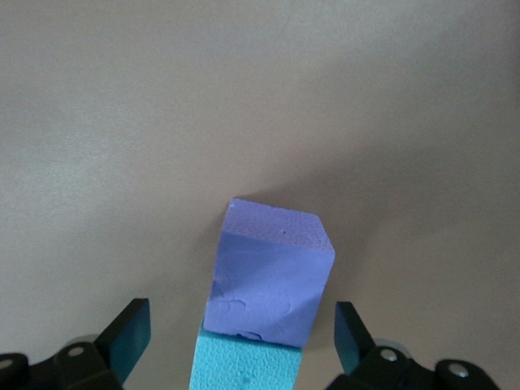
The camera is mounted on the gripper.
distance camera to the purple block at column 275, row 253 (m) ... 0.154
true width of the purple block at column 275, row 253 (m) ... 0.055
the light blue block at column 228, row 361 → the purple block at column 275, row 253 length (m) ... 0.069
